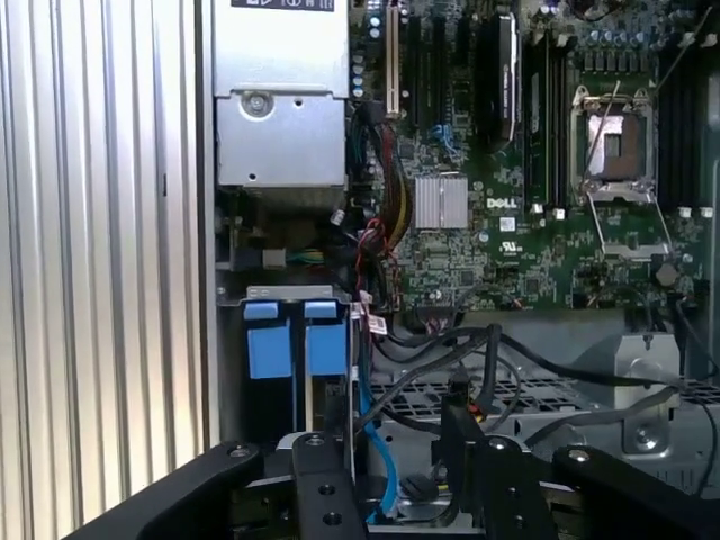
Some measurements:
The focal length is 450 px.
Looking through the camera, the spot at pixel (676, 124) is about 390 millimetres away.
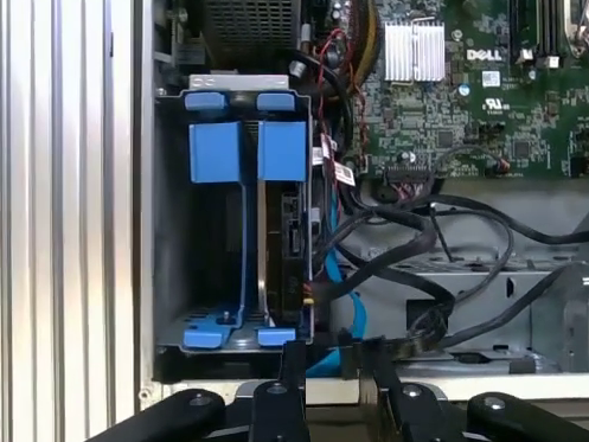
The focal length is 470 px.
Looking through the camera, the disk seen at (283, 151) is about 208 millimetres away.
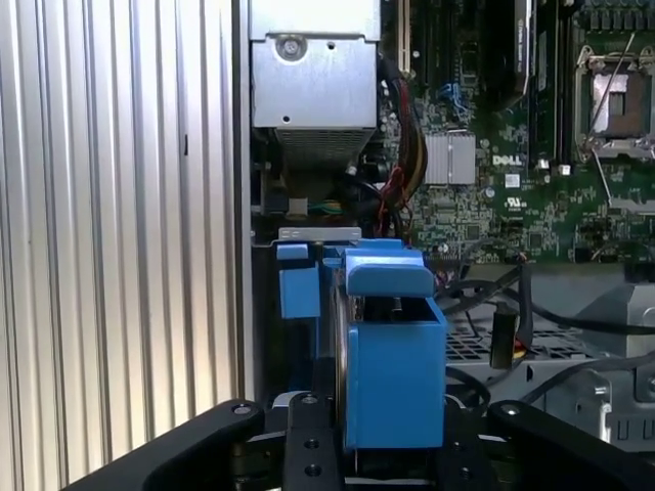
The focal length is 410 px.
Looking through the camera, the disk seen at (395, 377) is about 93 millimetres away.
